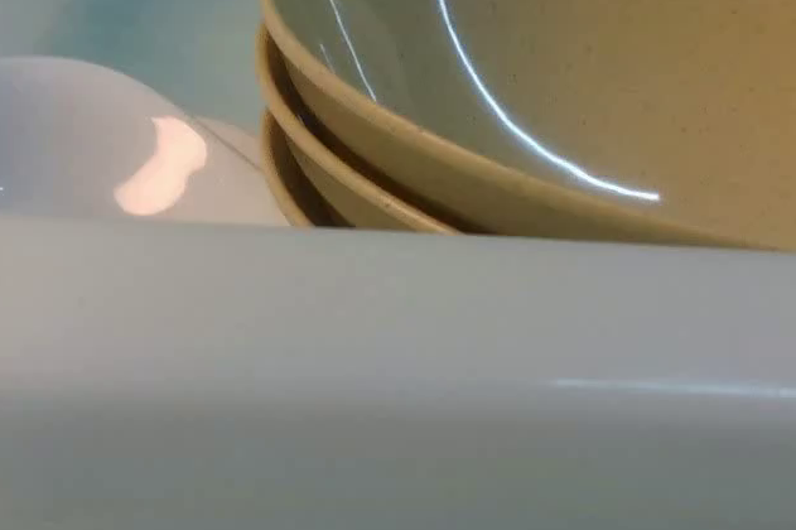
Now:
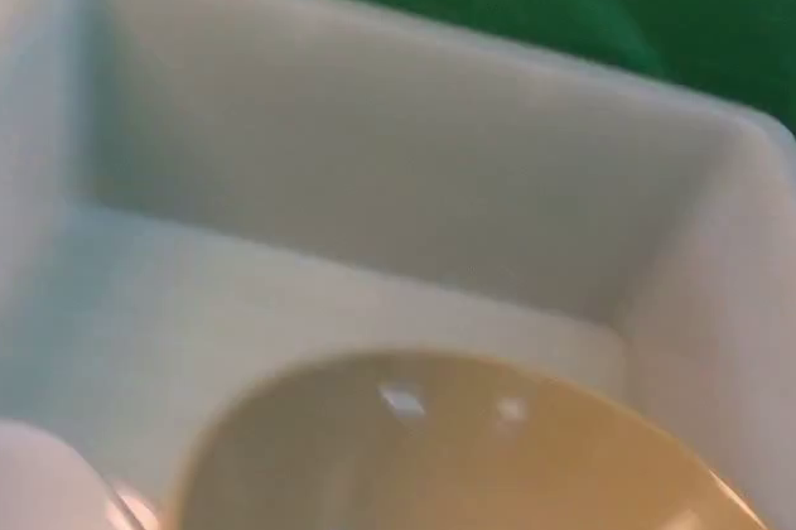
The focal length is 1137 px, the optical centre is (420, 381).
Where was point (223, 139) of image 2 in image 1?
out of view
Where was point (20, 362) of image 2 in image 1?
hidden
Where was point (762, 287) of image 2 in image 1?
out of view
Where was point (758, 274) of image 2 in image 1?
out of view
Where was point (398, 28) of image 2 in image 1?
out of view
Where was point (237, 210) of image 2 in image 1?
out of view
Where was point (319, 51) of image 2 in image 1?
out of view
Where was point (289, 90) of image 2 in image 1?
out of view
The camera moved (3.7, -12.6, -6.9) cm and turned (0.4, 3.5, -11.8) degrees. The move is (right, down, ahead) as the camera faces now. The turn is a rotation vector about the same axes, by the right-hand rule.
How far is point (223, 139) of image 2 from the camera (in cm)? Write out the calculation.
Match in image 1: out of view, so can't triangulate
Depth ≈ 62.9 cm
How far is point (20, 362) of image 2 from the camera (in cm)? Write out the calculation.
Match in image 1: hidden, so can't triangulate
Depth ≈ 53.3 cm
